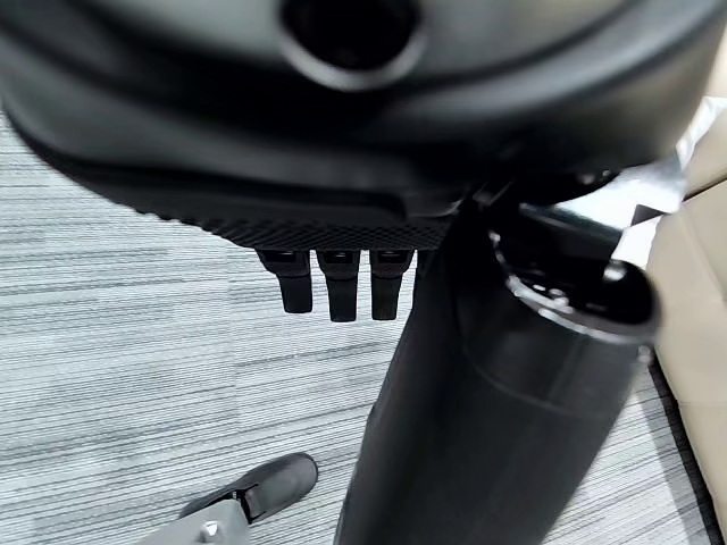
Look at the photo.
If I'm looking through this camera, how far away is point (118, 459)?
(A) 0.534 metres
(B) 0.253 metres
A
Could you check if point (170, 355) is closer to the camera than 1.3 metres?
(A) No
(B) Yes
B
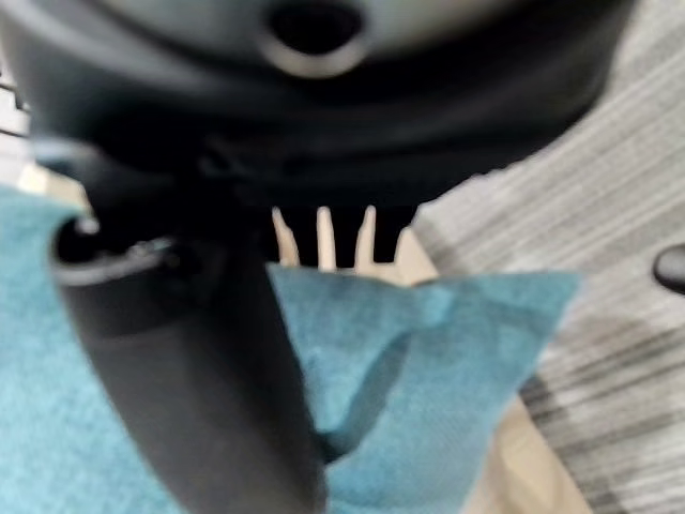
If I'm looking through this camera, how far away is point (338, 179)?
(A) 0.062 metres
(B) 0.038 metres
A
Could you check if point (582, 349) is closer to the camera than 0.65 metres?
(A) No
(B) Yes
B
